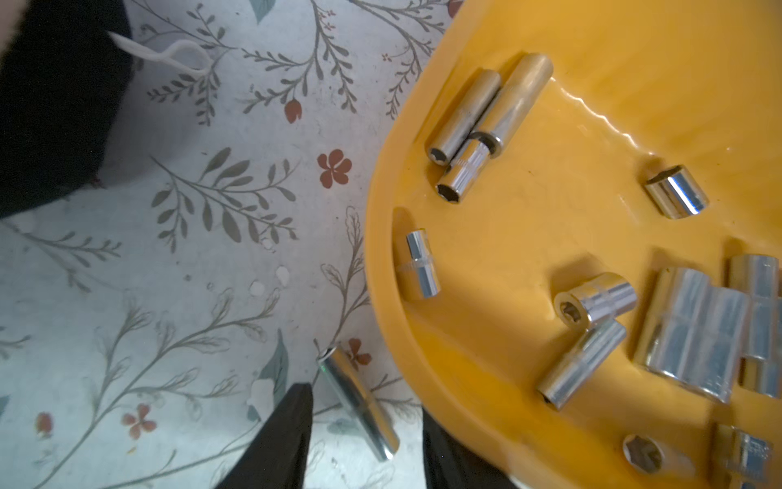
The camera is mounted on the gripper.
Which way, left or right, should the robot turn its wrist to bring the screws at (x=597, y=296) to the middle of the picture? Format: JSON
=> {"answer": "right"}
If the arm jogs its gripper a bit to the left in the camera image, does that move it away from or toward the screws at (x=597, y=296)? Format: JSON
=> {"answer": "away from"}
